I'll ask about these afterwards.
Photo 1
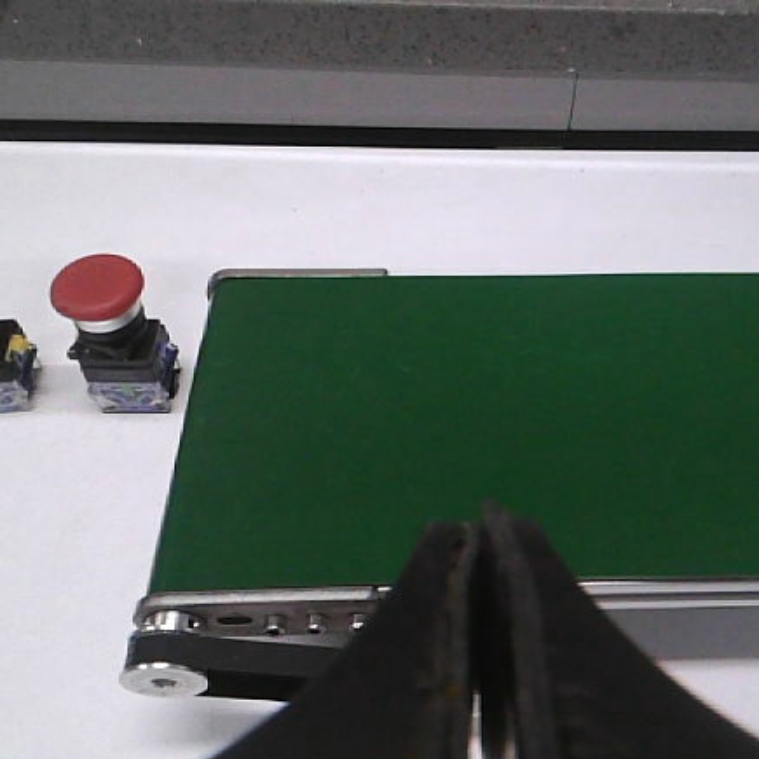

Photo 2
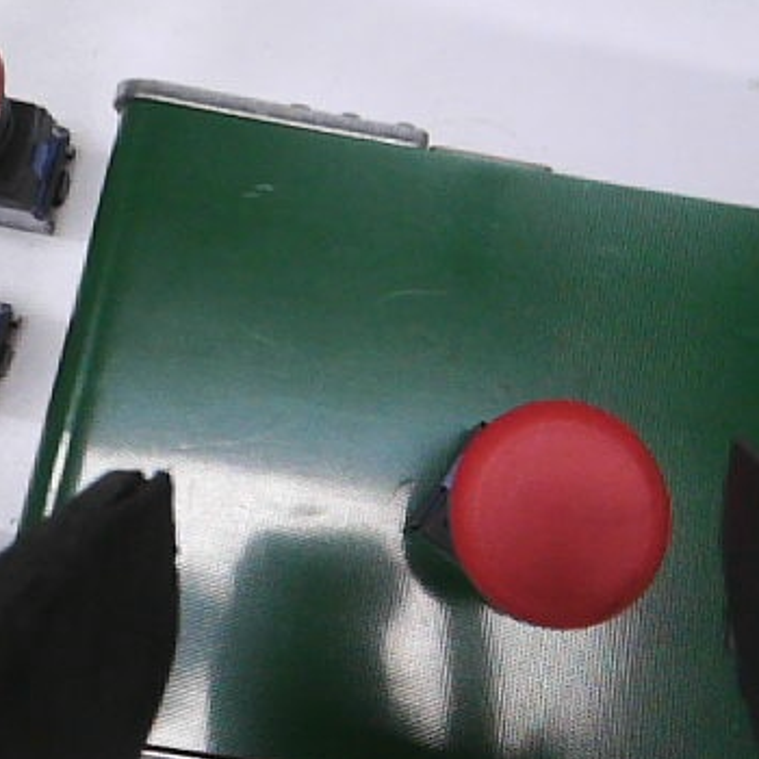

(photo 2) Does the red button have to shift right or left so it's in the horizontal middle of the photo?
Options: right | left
left
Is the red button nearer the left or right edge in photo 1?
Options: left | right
left
